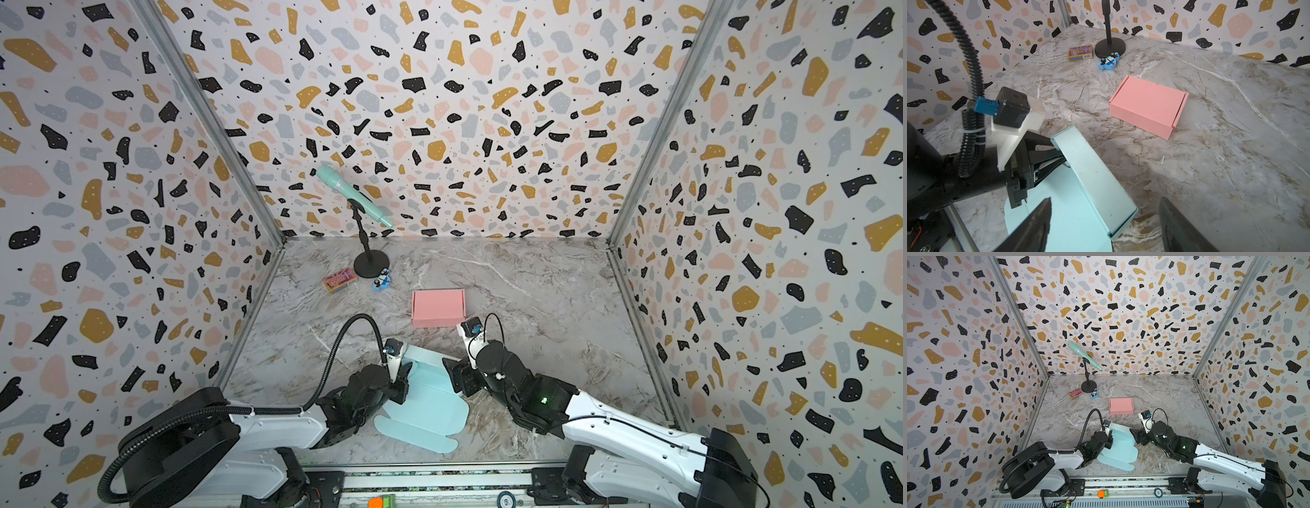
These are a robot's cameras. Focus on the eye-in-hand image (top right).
How wide must the gripper open to fit around the closed pink box at (x=1146, y=106)?
[A] 17.5 cm
[B] 11.0 cm
B
how long is the thing, the closed pink box at (x=1146, y=106)
[A] 27.0 cm
[B] 15.5 cm
[C] 8.9 cm
B
Estimate how far from the lens the closed pink box at (x=1146, y=106) is.
[A] 18.5 cm
[B] 31.1 cm
B
